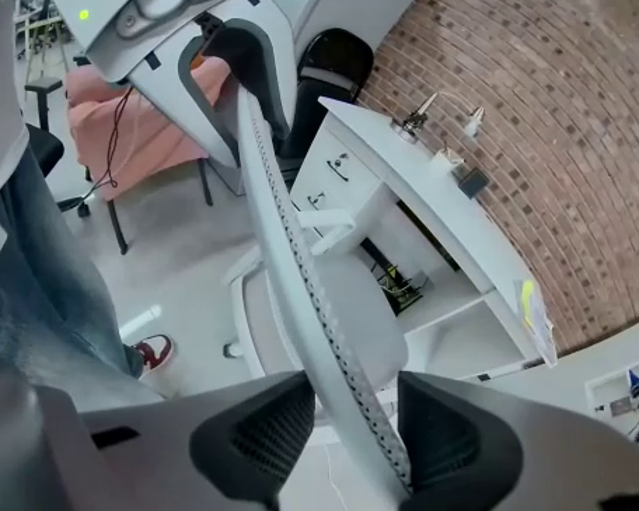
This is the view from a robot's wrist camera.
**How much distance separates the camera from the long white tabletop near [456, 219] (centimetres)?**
approx. 58.4 cm

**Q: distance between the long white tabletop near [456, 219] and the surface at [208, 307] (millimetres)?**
approx. 1006 mm

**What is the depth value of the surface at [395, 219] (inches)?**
approx. 44.4 in

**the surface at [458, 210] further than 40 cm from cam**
yes

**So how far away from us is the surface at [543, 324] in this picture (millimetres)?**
approx. 442 mm

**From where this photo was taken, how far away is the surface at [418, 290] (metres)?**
approx. 1.198 m

